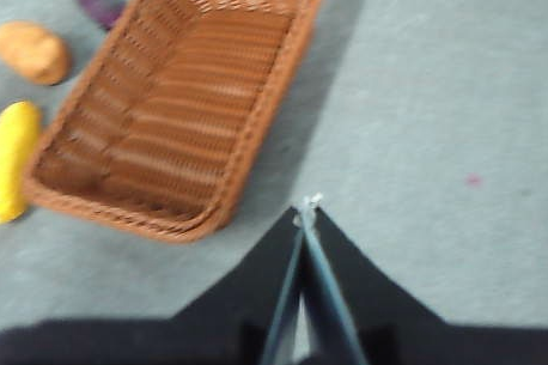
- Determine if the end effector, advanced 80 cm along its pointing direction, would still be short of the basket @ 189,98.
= no
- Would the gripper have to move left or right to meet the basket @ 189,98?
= left
